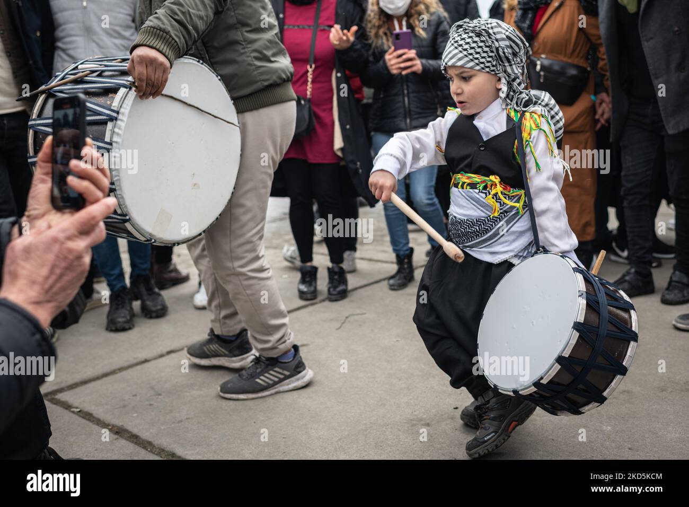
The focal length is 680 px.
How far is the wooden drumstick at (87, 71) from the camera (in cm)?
217.8
